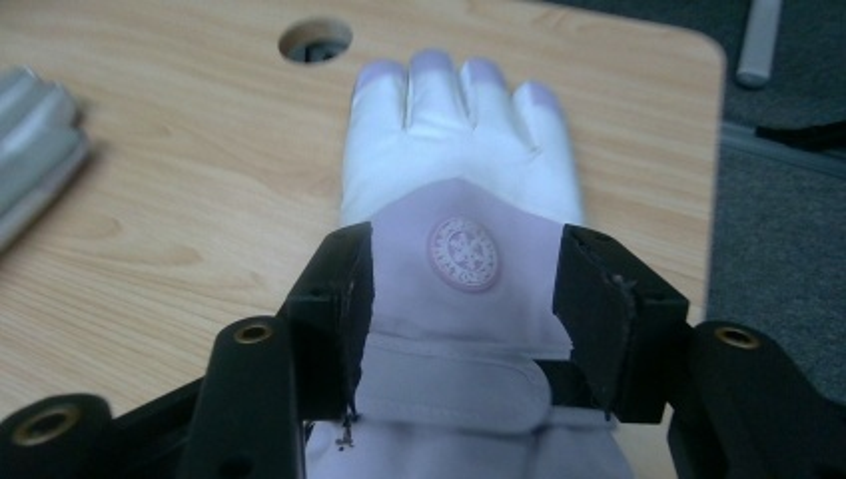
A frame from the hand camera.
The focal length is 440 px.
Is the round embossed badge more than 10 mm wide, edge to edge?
Yes
